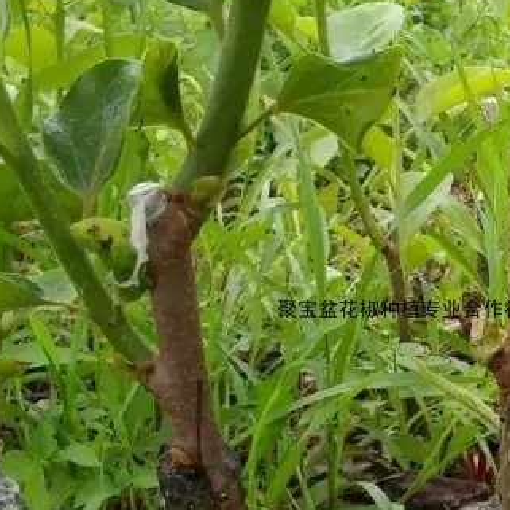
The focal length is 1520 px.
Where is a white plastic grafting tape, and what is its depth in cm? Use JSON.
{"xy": [143, 220], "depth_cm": 39.8}
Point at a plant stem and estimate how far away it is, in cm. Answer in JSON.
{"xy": [61, 232], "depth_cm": 40.1}
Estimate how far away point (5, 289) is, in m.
0.42
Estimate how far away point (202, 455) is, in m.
0.43
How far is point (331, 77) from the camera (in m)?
0.40
